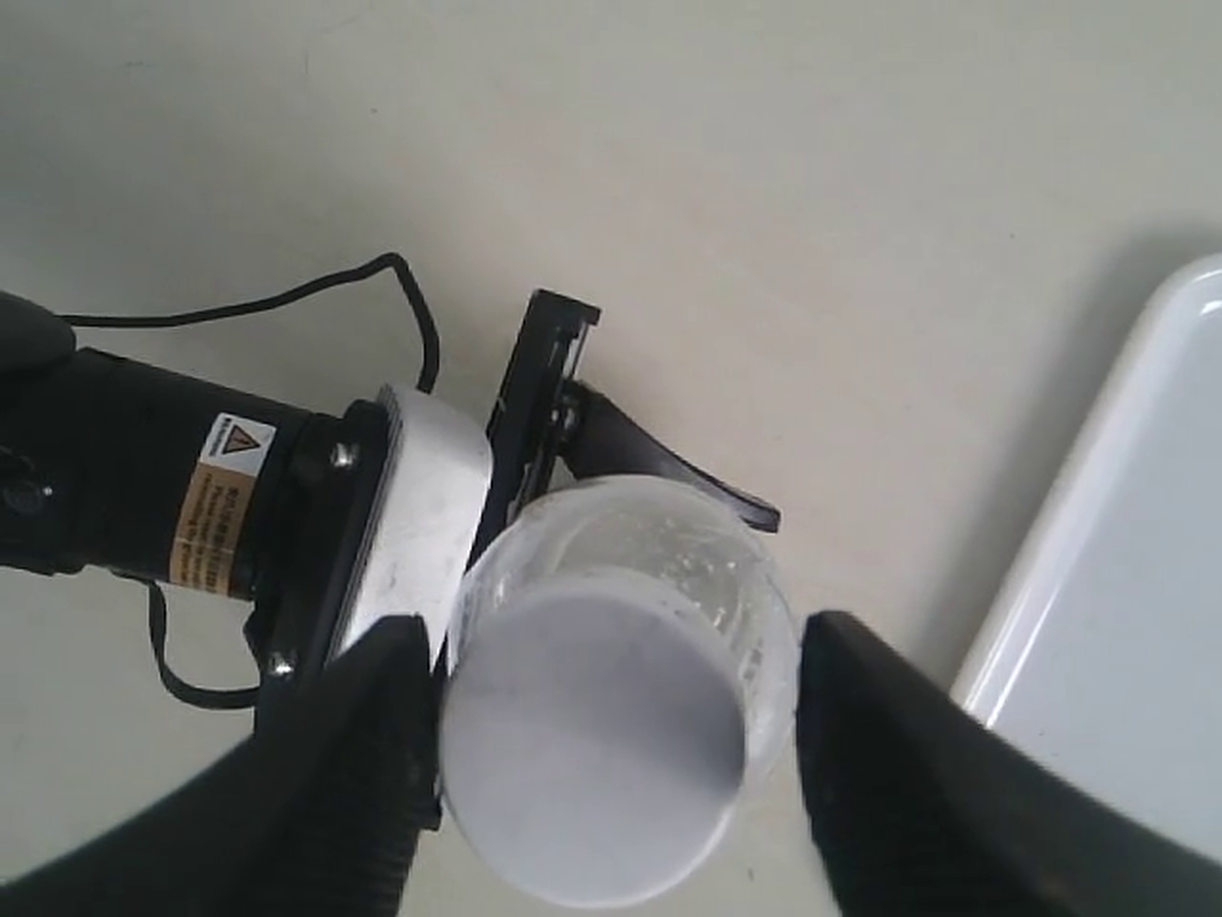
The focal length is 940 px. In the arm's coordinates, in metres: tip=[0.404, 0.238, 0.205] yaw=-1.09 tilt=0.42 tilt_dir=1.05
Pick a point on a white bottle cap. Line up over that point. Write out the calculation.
White bottle cap: pixel (596, 730)
Spot straight below the gripper: (620, 686)
Error right in the picture ≈ 0.000 m
Error up in the picture ≈ -0.002 m
Picture right, in the arm's axes = (cos(yaw), sin(yaw)) = (cos(-1.09), sin(-1.09)) = (0.462, -0.887)
Picture up, in the arm's axes = (-sin(yaw), cos(yaw)) = (0.887, 0.462)
Move = error right · picture right + error up · picture up = 0.000 · (0.462, -0.887) + (-0.002) · (0.887, 0.462) = (-0.002, -0.001) m
Target = tip + move = (0.404, 0.238) + (-0.002, -0.001) = (0.402, 0.237) m
Distance to move = √((-0.002)² + (-0.001)²) = 0.002 m
Lined up already (within 0.02 m)? 0.002 < 0.02, so yes
